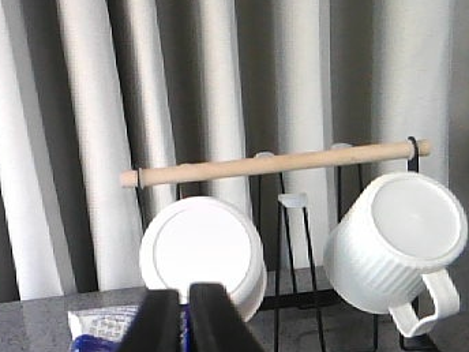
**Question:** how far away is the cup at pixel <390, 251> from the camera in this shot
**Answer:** 454 mm

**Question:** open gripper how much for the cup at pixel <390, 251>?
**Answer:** 81 mm

